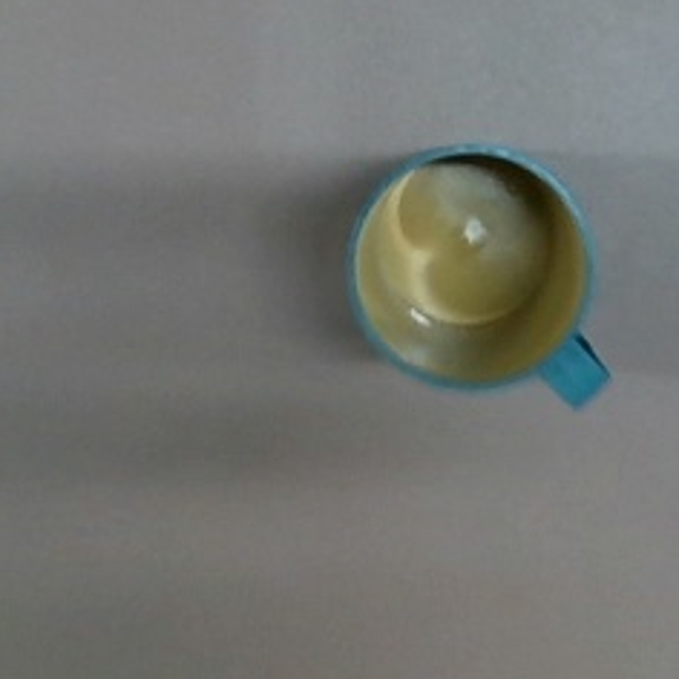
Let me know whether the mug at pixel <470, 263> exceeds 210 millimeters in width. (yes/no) no
